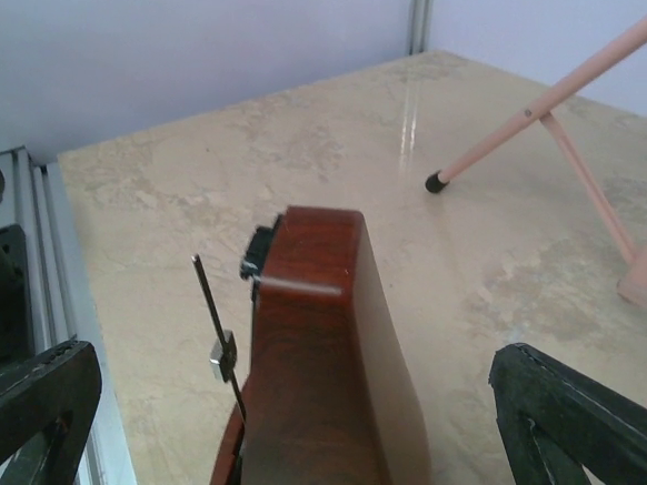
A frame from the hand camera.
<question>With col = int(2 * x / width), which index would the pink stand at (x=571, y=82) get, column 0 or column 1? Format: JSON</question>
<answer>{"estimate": "column 1"}</answer>
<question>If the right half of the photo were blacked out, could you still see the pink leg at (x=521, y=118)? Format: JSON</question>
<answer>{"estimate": "no"}</answer>
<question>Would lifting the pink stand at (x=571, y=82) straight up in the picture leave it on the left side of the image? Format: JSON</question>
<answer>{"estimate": "no"}</answer>
